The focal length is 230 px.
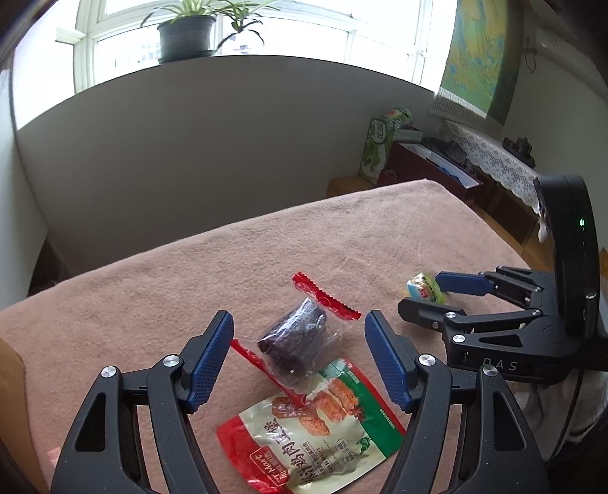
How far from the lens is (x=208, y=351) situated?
8.1 cm

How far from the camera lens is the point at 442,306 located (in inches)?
5.20

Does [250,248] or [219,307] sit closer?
[219,307]

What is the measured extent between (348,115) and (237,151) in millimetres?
384

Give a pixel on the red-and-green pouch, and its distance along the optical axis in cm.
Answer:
(315, 429), 10.0 cm

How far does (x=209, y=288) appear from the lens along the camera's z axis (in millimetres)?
172

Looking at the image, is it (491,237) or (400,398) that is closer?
(400,398)

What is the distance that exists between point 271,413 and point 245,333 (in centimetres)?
5.8

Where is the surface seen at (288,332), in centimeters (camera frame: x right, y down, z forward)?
(-0.6, 4.2, 11.9)

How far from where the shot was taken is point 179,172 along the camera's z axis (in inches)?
20.75

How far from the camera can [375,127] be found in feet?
2.325

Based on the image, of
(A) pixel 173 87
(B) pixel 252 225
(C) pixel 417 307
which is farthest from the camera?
(A) pixel 173 87

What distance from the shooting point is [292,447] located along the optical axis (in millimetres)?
90

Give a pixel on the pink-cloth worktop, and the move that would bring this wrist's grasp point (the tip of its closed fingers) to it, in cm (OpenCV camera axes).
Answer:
[152,284], offset (-12.2, -0.8, 3.5)

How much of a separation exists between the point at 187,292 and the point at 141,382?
0.358 ft

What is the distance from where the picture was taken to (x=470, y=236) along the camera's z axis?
256 mm

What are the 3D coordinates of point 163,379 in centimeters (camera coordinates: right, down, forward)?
(-4.6, 4.3, 6.1)

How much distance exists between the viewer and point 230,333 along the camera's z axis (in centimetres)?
10.7

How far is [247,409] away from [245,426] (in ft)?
0.037
